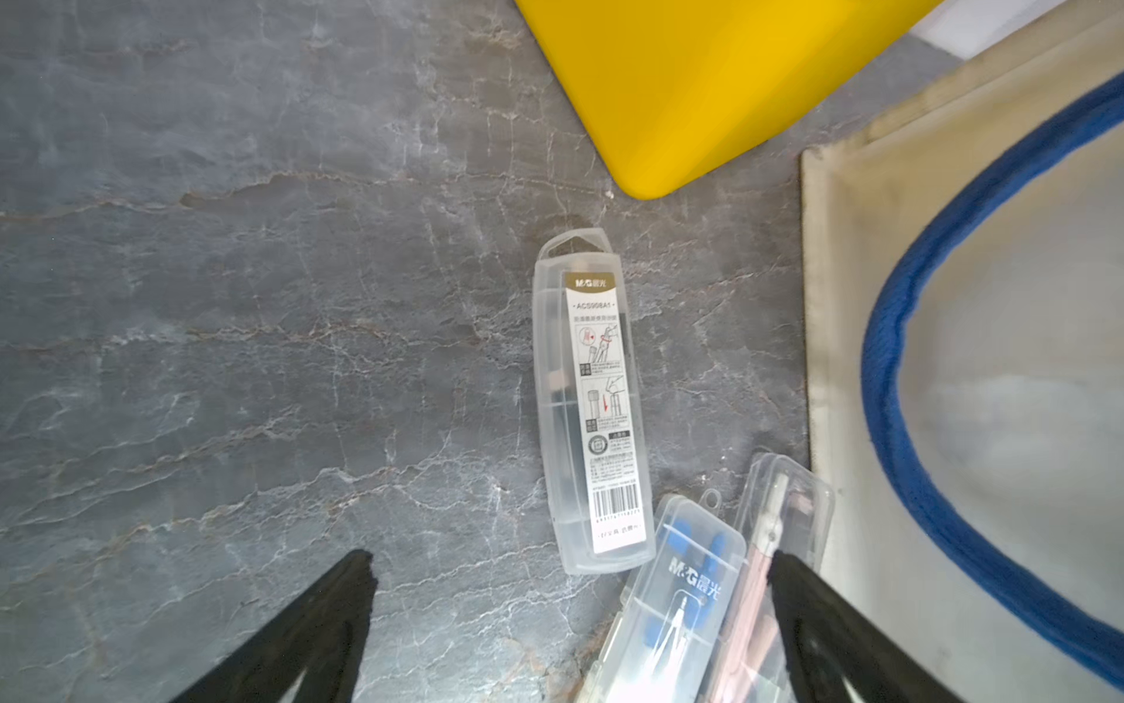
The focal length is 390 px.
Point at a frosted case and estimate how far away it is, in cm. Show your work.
Position in the image: (586, 402)
Edges: (537, 408), (638, 395)
Size in the image = sqrt((638 - 537)^2 + (408 - 395)^2) = 102 px
Real size ≈ 4.5 cm
Distance from the camera = focal length * real size / size in the image = 390 * 4.5 / 102 = 17.2 cm
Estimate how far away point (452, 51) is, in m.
0.19
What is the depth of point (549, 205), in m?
0.19
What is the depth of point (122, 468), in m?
0.13
